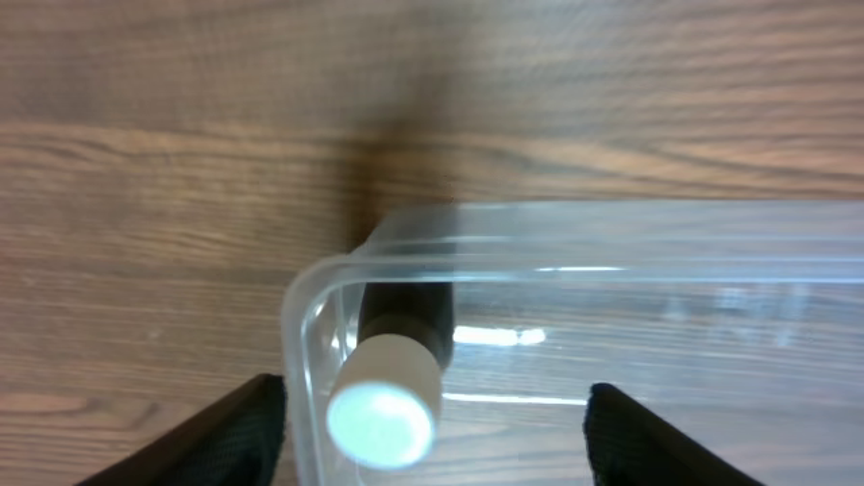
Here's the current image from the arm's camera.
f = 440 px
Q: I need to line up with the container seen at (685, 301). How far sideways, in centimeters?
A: Roughly 12.7cm right for the container seen at (685, 301).
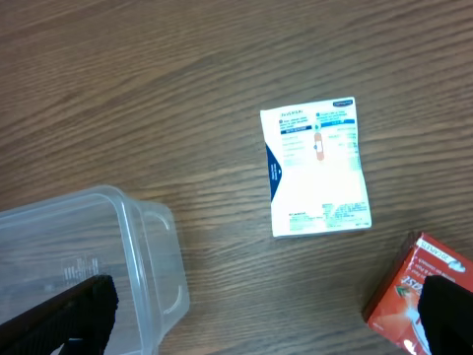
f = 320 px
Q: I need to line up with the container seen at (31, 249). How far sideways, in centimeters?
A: Roughly 25.1cm left for the container seen at (31, 249).
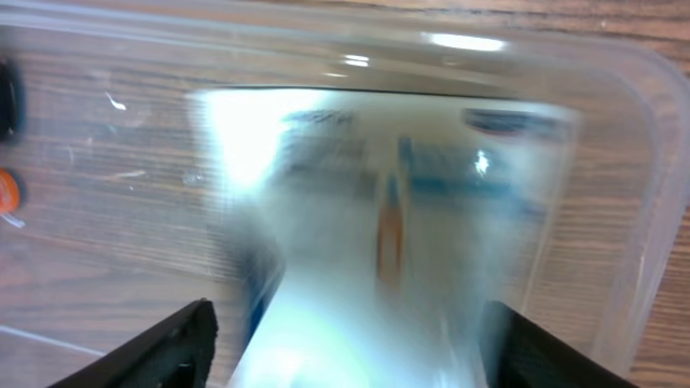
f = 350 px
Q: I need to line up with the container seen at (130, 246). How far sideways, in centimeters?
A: Roughly 12.8cm left for the container seen at (130, 246).
